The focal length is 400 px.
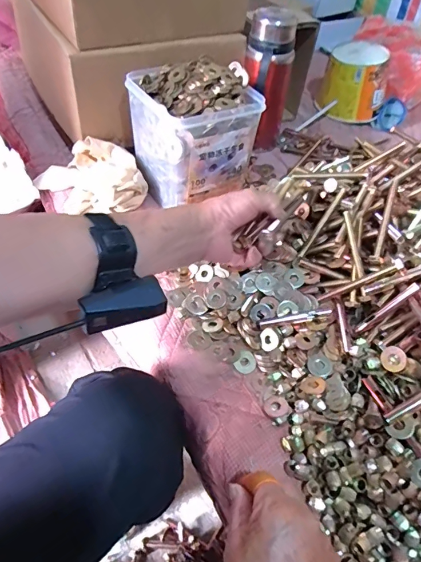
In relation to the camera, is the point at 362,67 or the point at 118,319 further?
the point at 362,67

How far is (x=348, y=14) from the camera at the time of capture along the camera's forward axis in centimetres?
104.4

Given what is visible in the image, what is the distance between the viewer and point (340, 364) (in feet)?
1.391

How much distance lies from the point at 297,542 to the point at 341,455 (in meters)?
0.116

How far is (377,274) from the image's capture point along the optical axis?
443 mm

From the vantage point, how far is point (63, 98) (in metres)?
0.604

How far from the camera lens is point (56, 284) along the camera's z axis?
0.319m

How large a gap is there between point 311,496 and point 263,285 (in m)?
0.228

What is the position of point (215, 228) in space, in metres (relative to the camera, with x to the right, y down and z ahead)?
(0.006, -0.054, 0.415)

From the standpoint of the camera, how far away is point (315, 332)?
459 millimetres

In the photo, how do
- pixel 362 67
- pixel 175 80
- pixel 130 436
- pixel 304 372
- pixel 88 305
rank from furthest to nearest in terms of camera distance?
pixel 362 67 > pixel 175 80 > pixel 304 372 > pixel 130 436 > pixel 88 305

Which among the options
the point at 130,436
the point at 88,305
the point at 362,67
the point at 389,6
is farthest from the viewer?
the point at 389,6

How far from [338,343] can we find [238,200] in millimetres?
192

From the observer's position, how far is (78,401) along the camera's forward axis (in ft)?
1.224

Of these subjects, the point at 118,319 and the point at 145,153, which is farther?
the point at 145,153

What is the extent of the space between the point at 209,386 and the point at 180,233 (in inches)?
6.51

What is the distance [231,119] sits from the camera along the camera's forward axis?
0.514 metres

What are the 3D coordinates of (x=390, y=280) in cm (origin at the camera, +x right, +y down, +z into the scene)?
(19.4, 0.0, 43.5)

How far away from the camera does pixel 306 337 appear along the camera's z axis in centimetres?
45.4

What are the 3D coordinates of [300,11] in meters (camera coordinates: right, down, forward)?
(0.199, -0.600, 0.896)

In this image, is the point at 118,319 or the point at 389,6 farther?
the point at 389,6

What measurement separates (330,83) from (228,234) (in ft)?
1.751

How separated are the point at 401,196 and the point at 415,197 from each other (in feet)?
0.053
